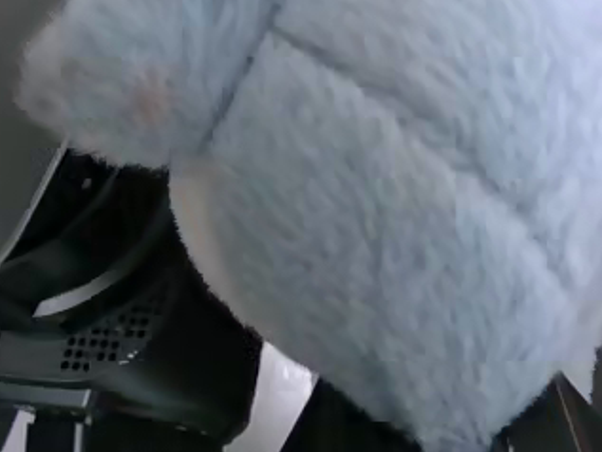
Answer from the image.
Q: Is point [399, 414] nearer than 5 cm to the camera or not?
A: Nope.
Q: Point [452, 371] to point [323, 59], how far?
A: About 2.9 cm apart.
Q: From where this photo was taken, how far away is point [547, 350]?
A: Point [547, 350] sits about 6.5 cm away.
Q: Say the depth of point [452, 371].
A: I'd say 6.4 cm.
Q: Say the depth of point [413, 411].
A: Maybe 6.6 cm.
